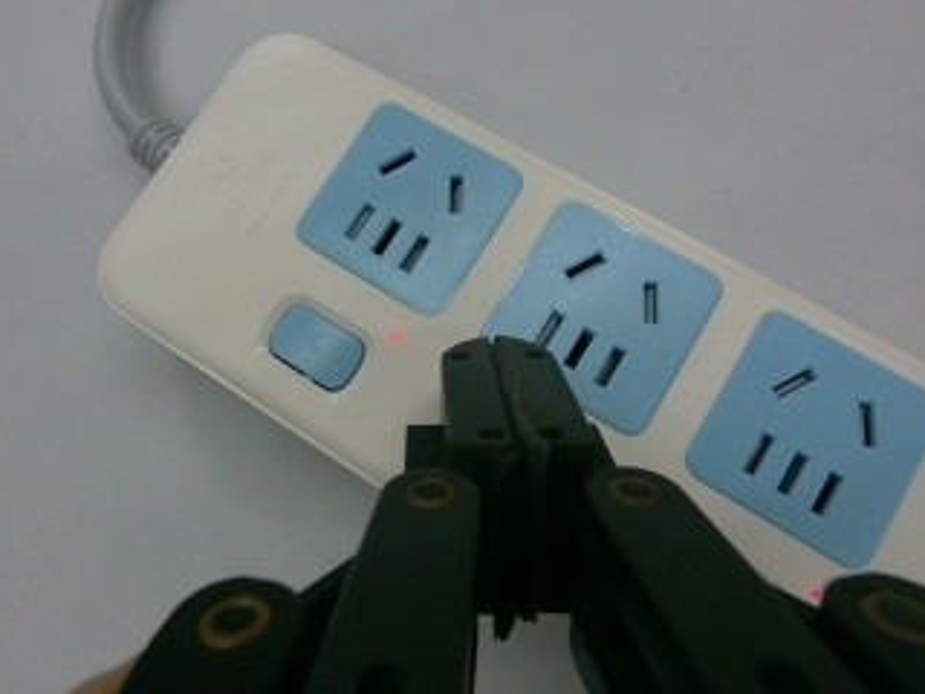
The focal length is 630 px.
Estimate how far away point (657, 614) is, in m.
0.052
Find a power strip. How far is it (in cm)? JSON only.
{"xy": [345, 235], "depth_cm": 12.2}
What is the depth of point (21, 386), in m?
0.153
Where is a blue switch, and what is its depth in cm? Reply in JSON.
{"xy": [313, 342], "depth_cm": 11.9}
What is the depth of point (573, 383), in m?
0.113
